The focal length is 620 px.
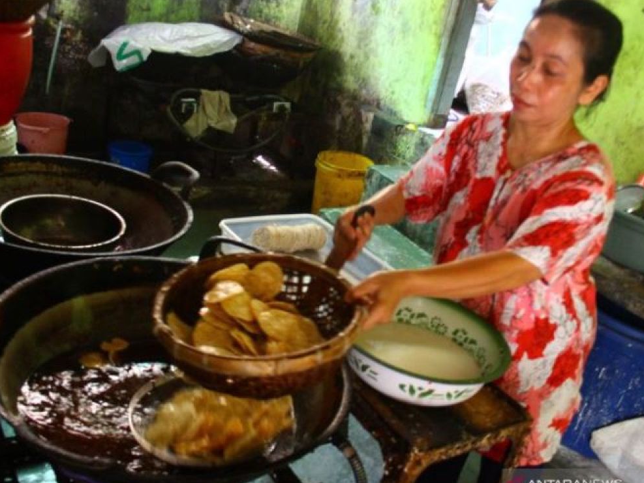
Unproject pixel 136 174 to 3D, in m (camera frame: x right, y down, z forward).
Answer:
(-0.72, -0.26, 2.37)

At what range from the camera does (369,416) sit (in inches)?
60.8

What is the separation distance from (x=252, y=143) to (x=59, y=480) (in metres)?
4.79

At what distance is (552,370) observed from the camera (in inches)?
76.4

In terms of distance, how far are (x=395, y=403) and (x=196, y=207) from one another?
4.25 meters

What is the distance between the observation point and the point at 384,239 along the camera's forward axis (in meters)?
4.11

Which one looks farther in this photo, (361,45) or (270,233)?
(361,45)

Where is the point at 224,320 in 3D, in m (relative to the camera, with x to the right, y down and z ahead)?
(-0.21, 0.17, 1.33)

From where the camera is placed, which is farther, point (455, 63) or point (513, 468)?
point (455, 63)

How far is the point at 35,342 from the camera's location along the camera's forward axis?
163cm

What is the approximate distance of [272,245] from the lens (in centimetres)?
352

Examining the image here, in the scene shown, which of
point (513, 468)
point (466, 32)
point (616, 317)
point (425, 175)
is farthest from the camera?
point (466, 32)

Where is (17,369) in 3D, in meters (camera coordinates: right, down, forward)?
(-0.76, 0.32, 1.53)

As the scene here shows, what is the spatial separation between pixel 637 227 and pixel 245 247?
202 cm

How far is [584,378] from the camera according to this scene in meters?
3.22

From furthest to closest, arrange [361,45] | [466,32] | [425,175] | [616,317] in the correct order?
[361,45] → [466,32] → [616,317] → [425,175]

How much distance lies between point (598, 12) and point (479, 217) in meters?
0.66

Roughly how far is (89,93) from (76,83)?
154mm

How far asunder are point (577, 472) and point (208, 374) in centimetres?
277

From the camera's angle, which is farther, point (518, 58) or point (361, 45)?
point (361, 45)

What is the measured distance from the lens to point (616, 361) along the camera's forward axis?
310 centimetres

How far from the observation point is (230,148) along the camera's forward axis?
5.98 meters

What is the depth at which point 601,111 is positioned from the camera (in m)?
3.63
